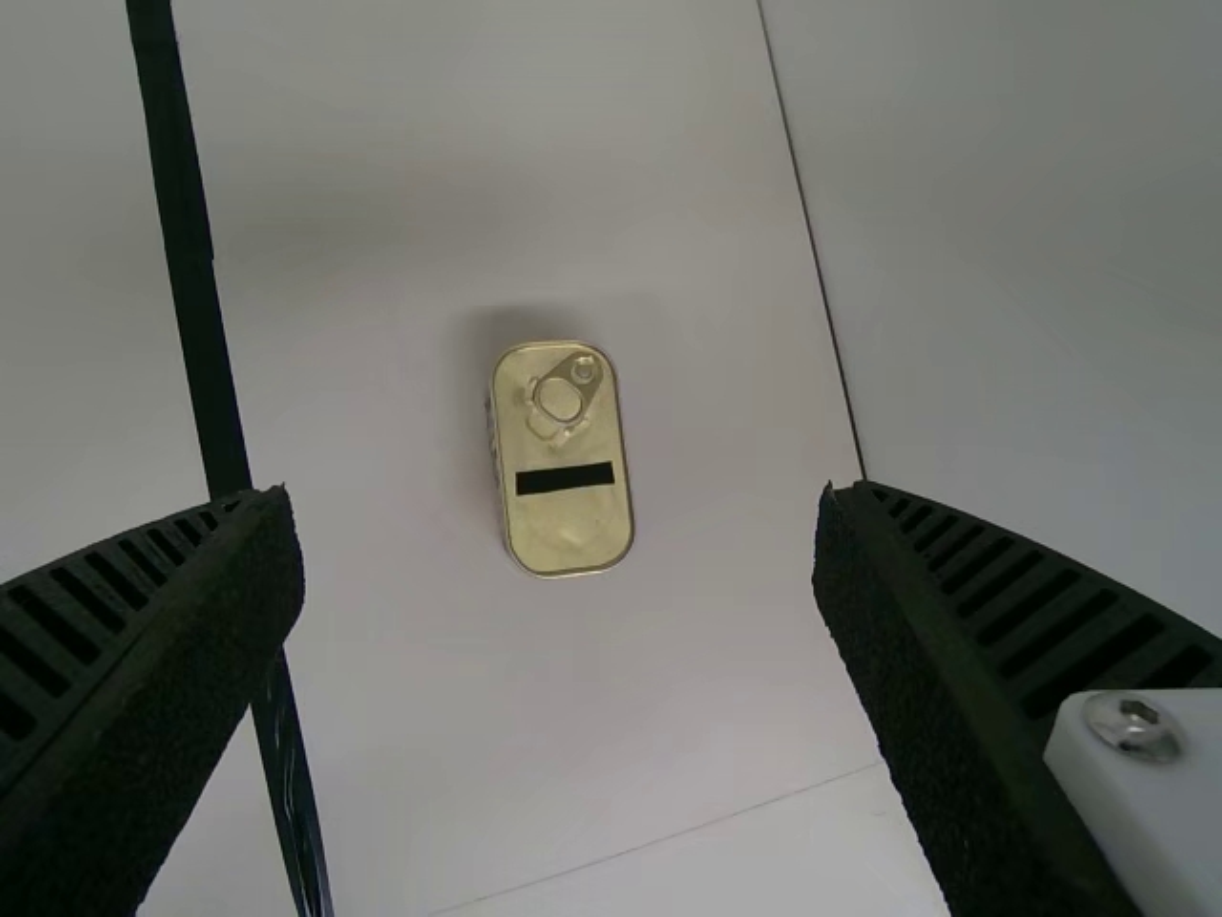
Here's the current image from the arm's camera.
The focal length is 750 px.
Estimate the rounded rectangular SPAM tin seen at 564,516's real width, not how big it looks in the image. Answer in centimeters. Approximately 5.7 cm
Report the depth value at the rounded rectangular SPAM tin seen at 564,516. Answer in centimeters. Approximately 32.3 cm
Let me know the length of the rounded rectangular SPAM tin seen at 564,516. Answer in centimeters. Approximately 10.2 cm
